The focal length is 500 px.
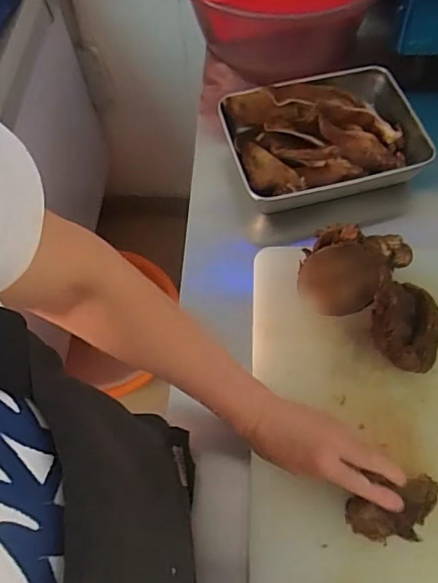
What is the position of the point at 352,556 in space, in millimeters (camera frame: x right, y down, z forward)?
(125, 247, 447)

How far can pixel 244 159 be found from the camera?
0.69m

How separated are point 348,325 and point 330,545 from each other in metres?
0.23

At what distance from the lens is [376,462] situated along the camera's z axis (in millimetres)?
438

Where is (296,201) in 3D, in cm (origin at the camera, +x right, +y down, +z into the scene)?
(10.3, -11.3, 64.0)

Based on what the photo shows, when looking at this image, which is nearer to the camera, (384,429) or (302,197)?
(384,429)

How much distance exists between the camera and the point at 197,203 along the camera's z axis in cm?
73.5

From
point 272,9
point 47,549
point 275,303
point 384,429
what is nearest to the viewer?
point 47,549

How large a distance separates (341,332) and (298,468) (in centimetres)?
16.9

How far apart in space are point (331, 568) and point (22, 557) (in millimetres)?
381

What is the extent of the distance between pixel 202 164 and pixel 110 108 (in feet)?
1.94

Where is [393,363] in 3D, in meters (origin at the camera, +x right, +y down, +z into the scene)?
(0.193, 0.080, 0.531)

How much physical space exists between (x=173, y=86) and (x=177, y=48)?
0.09 meters

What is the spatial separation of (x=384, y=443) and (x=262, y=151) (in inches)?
16.02

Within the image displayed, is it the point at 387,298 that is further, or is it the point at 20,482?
the point at 387,298

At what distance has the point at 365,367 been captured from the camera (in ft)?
1.78

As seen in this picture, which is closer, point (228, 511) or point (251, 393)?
point (251, 393)

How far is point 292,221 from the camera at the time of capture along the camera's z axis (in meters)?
0.70

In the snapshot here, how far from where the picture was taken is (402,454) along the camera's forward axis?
49.0 cm

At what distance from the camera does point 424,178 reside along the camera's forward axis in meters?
0.94

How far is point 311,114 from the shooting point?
0.70m

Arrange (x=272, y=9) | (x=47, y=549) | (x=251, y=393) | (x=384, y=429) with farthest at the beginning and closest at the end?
(x=272, y=9)
(x=384, y=429)
(x=251, y=393)
(x=47, y=549)

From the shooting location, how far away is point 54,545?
0.16 metres
